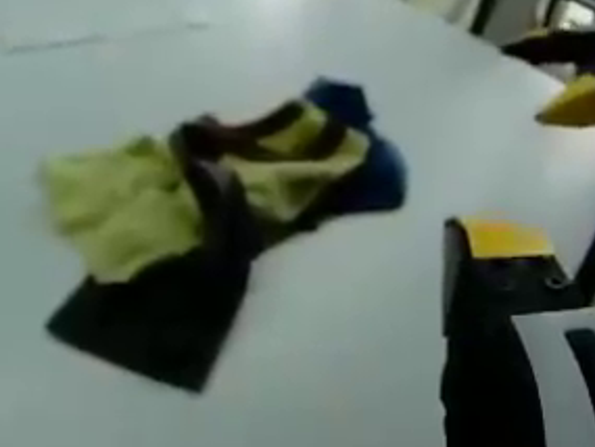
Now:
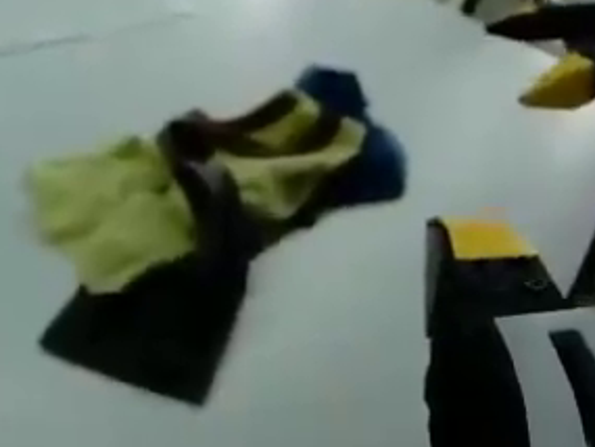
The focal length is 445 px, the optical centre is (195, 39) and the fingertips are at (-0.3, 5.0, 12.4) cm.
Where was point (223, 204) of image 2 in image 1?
[230, 204]
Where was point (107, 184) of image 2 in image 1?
[120, 180]
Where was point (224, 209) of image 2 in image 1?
[230, 209]
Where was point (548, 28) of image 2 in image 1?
[560, 51]
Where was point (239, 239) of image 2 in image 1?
[242, 239]
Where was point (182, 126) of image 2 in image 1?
[194, 129]
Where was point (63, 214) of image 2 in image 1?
[76, 205]
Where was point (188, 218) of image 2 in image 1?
[196, 215]
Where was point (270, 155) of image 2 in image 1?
[277, 160]
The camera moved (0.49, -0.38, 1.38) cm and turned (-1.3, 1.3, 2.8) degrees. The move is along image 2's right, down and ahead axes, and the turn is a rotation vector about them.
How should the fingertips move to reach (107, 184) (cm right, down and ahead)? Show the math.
In image 1: (120, 180)
Lens distortion: too large to triangulate
Estimated depth ≈ 31.3 cm
Right of the camera ≈ -6.6 cm
Down from the camera ≈ 10.8 cm
From the fingertips = (right, down, depth) - fingertips = (-6.6, 10.8, 31.3) - (-0.3, 5.0, 12.4) = (-6.3, 5.8, 18.9) cm
Is that point where the fingertips would close? no
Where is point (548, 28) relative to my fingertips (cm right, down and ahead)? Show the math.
In image 1: (560, 51)
Lens distortion: too large to triangulate
Estimated depth ≈ 22.6 cm
Right of the camera ≈ 23.3 cm
Down from the camera ≈ -0.7 cm
From the fingertips = (right, down, depth) - fingertips = (23.3, -0.7, 22.6) - (-0.3, 5.0, 12.4) = (23.6, -5.7, 10.2) cm
Is that point where the fingertips would close? no
